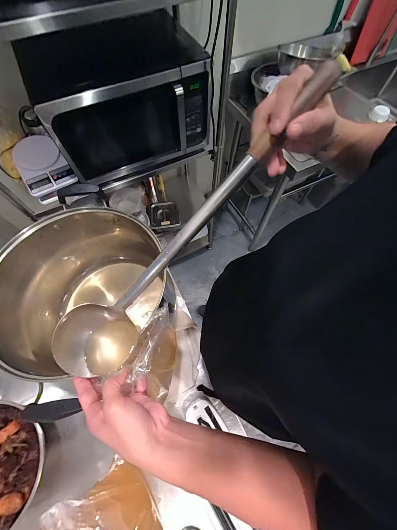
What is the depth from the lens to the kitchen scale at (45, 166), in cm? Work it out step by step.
Edge pixels: (25, 137), (56, 191)
Physical size across the line of sight ≈ 20.9 cm
Size in the image = sqrt((56 - 25)^2 + (191 - 137)^2) = 62 px
Focal length ≈ 220 px
Distance = focal length * physical size / size in the image = 220 * 20.9 / 62 = 74.2 cm
